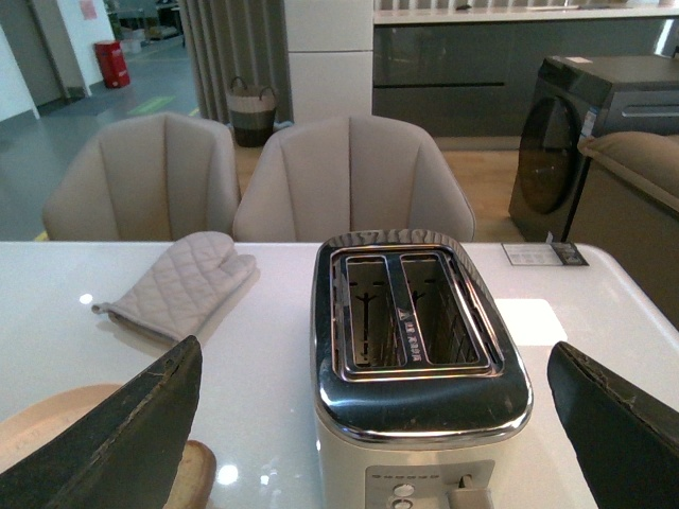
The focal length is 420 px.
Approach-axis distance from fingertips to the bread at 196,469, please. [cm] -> about 15.2 cm
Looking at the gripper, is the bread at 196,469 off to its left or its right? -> left
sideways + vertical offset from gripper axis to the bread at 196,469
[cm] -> left: 13.5 cm and down: 27.7 cm
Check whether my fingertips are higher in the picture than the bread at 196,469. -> yes
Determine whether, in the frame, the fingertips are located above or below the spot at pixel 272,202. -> below
